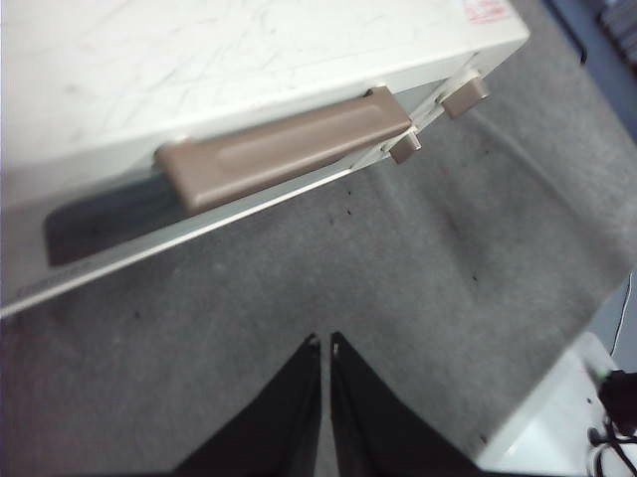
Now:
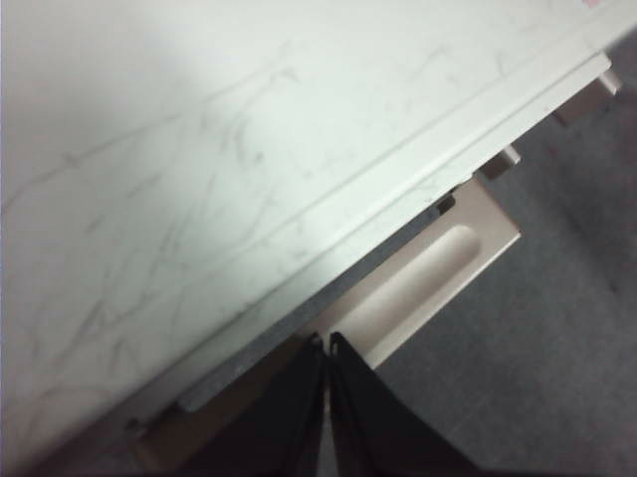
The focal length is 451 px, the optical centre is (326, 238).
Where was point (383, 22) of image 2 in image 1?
out of view
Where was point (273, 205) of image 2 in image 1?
[276, 58]
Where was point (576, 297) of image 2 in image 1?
[447, 277]
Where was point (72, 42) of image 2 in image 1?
out of view
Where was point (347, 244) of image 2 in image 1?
[315, 97]
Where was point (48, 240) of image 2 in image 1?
[144, 28]
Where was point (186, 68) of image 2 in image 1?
out of view
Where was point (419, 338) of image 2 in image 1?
[327, 280]
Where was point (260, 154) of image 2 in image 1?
[272, 30]
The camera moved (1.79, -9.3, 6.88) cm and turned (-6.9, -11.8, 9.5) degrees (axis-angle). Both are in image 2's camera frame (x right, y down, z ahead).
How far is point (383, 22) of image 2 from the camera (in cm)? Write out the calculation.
Match in image 1: out of view, so can't triangulate
Estimated depth ≈ 14.7 cm
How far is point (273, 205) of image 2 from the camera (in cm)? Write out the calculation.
Match in image 1: (276, 58)
Lens distortion: small
Corrected for the turn = (276, 58) rotated by (6.9, 11.8, -9.5) degrees = (334, -3)
Shift in y = -3 - 205 = -208 px
Pixels from centre = -3 - 238 = -241 px
Depth = (focal length · move down - pixels from centre · move ahead) / shift = (451 · (-9.3) - (-241) · 6.88) / (-208) = (-4194.3 - (-1658.08)) / (-208) = -2536.22 / (-208) = 12.2 cm
